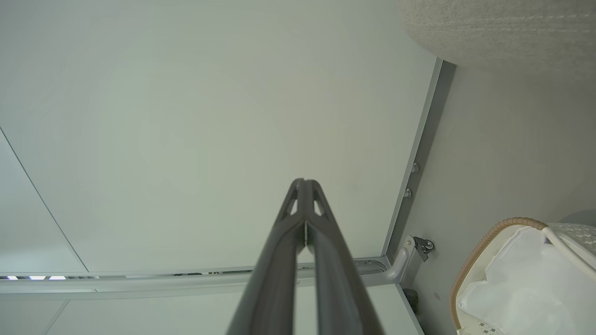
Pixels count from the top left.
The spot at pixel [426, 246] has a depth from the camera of 70.9 cm.
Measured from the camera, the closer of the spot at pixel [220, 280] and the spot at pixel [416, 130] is the spot at pixel [416, 130].
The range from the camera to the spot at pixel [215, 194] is 72.0 cm.
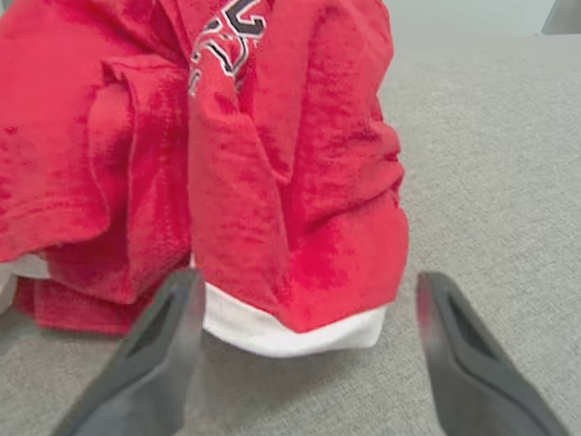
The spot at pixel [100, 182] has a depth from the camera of 17.7 cm.
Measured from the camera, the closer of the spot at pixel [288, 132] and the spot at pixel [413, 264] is the spot at pixel [288, 132].
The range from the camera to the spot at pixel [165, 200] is 17.8 cm.
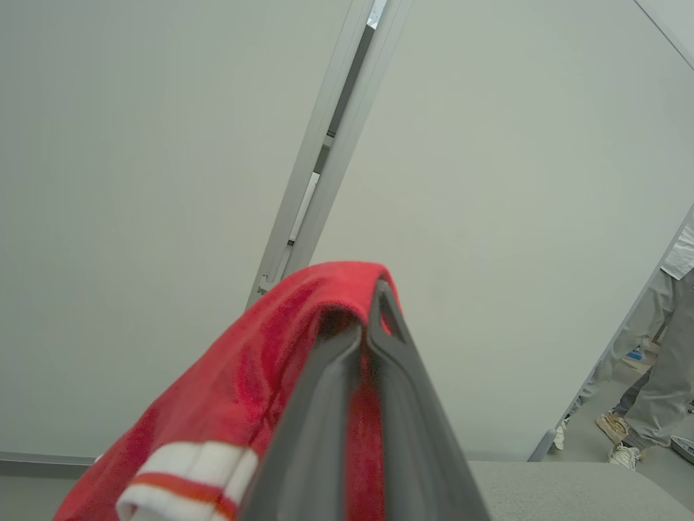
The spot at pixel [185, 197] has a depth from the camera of 53.3 cm.
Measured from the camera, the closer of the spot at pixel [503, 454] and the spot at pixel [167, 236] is the spot at pixel [167, 236].
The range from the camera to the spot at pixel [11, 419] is 56.3 cm.
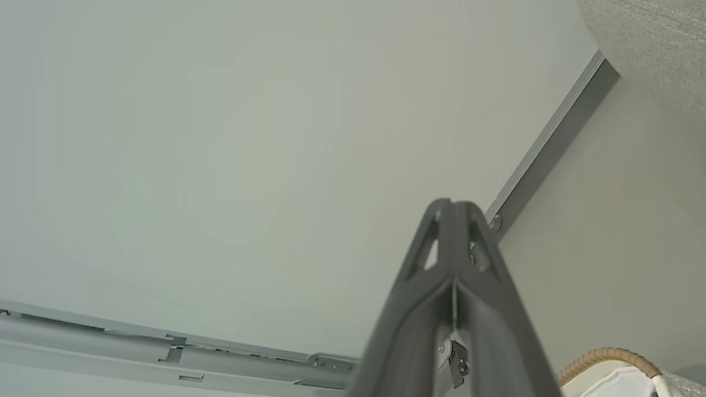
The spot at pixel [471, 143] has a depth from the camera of 68.1 cm.
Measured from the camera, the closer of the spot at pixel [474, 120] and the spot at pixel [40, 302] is the spot at pixel [474, 120].
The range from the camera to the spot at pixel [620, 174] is 58.8 cm.
